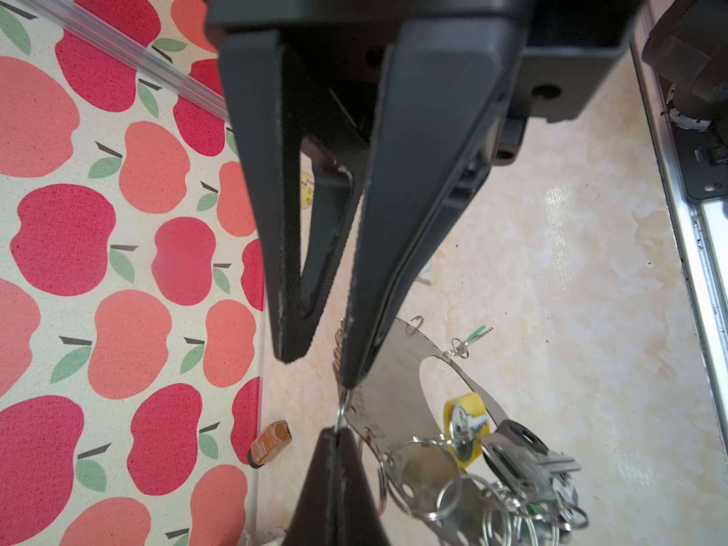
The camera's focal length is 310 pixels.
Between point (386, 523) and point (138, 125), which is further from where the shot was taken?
Point (138, 125) is more distant.
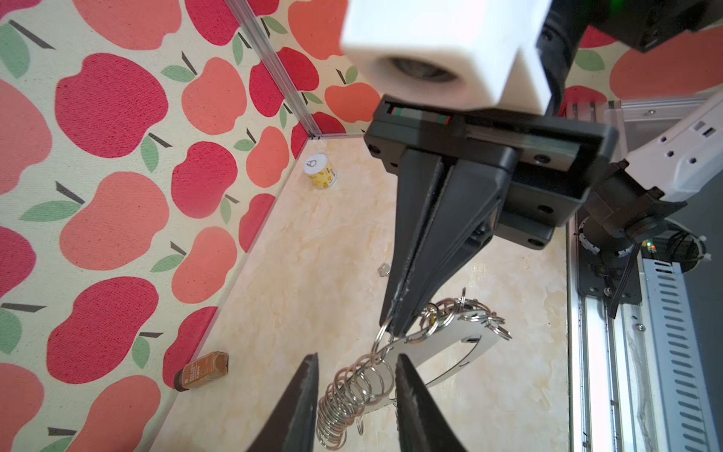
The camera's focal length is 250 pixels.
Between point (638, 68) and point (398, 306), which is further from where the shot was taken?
Point (638, 68) is more distant.
